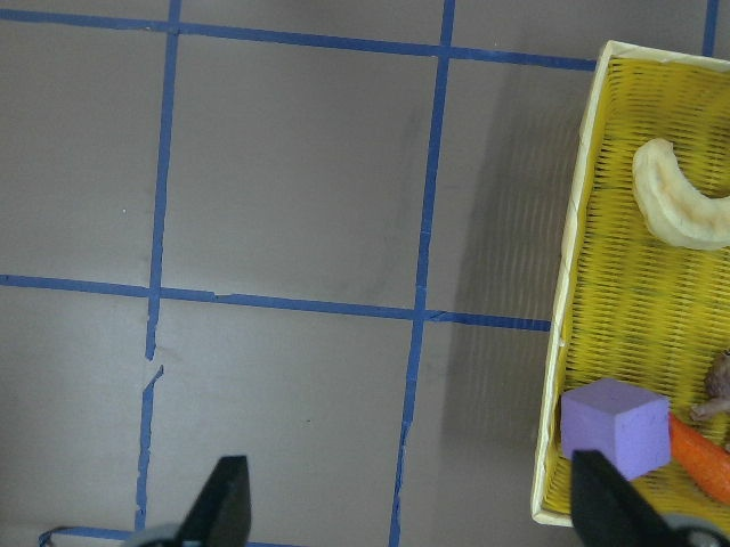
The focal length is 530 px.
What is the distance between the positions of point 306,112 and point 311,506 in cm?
36.6

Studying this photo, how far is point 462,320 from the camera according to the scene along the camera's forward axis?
48.8 centimetres

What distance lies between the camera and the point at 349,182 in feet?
1.574

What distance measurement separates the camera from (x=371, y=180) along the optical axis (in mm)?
479

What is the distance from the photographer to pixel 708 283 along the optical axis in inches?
18.91

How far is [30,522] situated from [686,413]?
62.5cm

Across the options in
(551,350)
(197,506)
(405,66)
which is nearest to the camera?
(197,506)

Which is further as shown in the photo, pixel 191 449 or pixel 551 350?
pixel 191 449

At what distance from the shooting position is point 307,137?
47.7cm

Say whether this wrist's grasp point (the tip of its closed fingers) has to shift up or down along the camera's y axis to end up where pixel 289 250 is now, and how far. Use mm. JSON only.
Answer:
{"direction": "up", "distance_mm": 81}

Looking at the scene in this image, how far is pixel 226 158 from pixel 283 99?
7.4cm

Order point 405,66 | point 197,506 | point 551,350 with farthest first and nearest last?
1. point 405,66
2. point 551,350
3. point 197,506

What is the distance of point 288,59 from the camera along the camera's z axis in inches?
18.61

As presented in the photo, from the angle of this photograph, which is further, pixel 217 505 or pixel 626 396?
pixel 626 396

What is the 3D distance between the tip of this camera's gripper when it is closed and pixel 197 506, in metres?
0.065

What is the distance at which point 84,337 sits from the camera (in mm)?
491

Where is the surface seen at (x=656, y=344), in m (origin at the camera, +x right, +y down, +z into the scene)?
(0.265, 0.063, 0.482)

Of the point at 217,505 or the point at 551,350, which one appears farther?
the point at 551,350

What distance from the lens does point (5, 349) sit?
49.2cm

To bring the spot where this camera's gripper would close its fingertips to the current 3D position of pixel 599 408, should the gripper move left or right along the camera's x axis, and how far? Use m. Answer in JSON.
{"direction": "right", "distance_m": 0.172}

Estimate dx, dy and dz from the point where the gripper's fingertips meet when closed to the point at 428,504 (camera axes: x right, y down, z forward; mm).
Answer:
(46, 159, 339)

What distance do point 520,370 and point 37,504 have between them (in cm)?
47.5

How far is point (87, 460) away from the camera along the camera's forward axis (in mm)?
498

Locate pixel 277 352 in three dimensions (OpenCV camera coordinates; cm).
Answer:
(-8.2, 7.2, 49.0)

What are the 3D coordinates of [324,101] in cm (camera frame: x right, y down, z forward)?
(-3.8, -15.6, 47.5)

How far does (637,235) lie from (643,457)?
191 mm

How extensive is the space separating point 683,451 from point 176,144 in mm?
527
